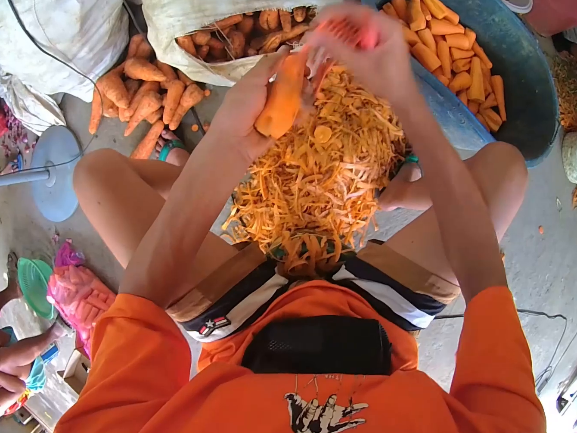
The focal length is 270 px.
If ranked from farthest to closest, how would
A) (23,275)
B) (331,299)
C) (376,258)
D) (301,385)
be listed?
(23,275) → (376,258) → (331,299) → (301,385)

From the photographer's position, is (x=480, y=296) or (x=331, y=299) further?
(x=331, y=299)

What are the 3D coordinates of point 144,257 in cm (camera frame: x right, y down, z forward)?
(-16.4, 4.7, 27.2)

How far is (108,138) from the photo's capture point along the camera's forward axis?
0.778 meters

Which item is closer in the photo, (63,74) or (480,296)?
(480,296)

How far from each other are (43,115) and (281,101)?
1.076m

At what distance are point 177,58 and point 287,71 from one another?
51.6 cm

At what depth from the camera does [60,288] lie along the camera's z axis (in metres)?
0.748

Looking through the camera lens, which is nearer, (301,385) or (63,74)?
(301,385)

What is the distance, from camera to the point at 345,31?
0.236m

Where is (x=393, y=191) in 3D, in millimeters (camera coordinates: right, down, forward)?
(301, -70, 718)

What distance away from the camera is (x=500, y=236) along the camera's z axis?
1.015ft

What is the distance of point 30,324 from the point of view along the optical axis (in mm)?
1000

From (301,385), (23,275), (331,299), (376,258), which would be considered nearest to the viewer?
(301,385)

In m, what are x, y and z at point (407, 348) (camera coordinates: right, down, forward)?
(0.195, 0.208, 0.358)

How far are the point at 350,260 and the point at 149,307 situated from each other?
35.8 cm

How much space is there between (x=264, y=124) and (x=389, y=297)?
12.25 inches

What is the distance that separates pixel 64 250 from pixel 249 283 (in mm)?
994

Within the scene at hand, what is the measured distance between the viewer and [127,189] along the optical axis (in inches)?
11.89

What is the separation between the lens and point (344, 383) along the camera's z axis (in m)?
0.238

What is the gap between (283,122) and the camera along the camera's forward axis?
26.1 cm

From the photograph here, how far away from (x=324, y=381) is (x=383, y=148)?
2.098ft

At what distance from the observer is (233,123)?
25.1 cm
